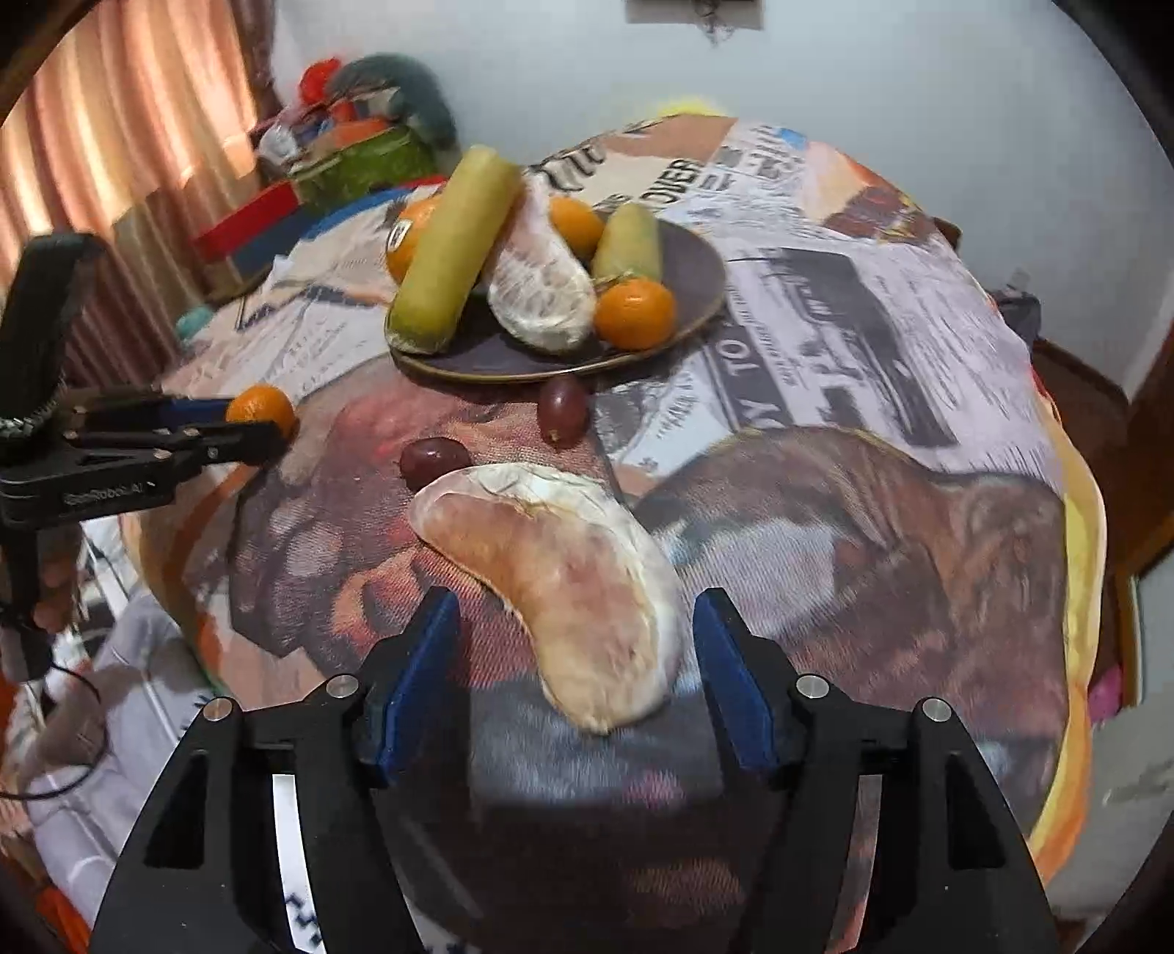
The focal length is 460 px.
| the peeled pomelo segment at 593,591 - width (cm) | 4.1 |
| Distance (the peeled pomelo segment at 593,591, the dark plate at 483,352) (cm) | 14.9 |
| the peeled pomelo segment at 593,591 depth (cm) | 11.4 |
